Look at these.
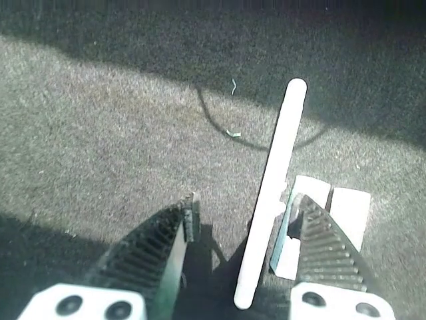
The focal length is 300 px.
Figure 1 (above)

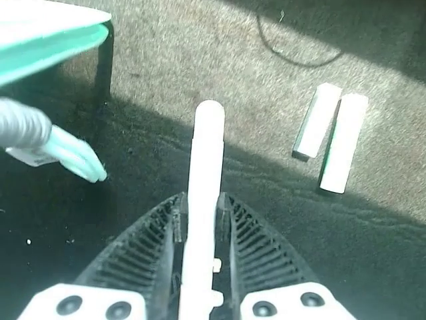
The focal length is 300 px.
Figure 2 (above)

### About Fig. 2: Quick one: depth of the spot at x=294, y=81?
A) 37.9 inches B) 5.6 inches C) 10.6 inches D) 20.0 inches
C

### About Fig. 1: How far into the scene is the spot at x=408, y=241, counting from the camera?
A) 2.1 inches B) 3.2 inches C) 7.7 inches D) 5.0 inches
C

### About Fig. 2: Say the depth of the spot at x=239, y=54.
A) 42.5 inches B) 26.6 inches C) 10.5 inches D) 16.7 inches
C

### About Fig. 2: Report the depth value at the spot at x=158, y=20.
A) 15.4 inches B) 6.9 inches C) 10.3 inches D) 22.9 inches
C

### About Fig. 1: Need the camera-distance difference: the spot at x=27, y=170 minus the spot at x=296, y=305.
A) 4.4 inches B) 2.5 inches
A

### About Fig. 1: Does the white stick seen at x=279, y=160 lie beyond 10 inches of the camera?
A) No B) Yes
A

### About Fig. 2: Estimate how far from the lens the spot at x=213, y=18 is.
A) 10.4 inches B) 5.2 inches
A

